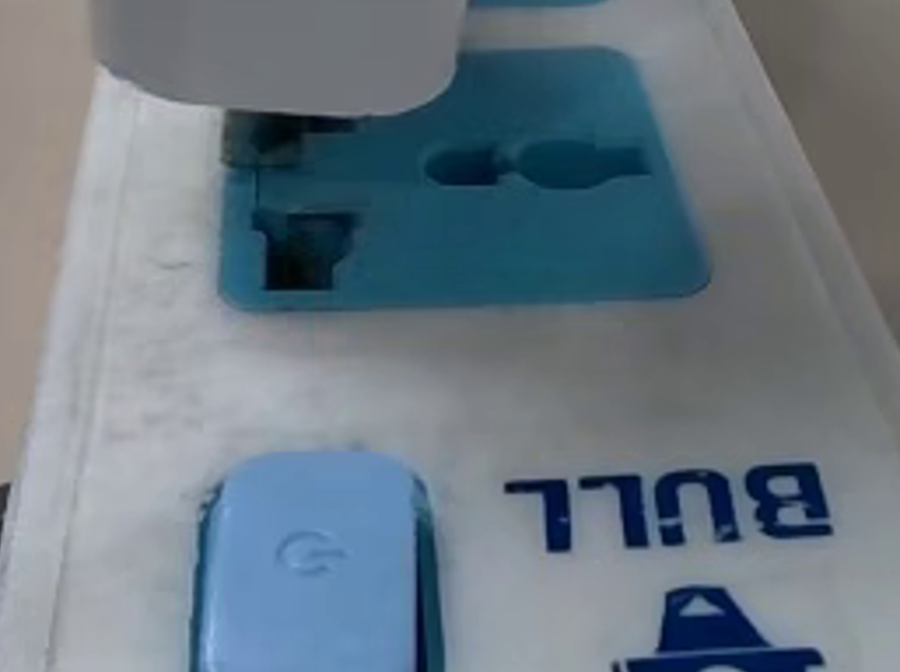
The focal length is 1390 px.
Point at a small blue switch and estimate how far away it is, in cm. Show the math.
Location: (306, 649)
Edge pixels: (201, 607), (418, 607)
Apparent span = 418 - 201 = 217 px
Actual span ≈ 1.1 cm
Depth = focal length · actual span / apparent span = 1390 · 1.1 / 217 = 7.0 cm
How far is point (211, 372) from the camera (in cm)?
8.3
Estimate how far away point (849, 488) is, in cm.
7.5
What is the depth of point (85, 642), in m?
0.069
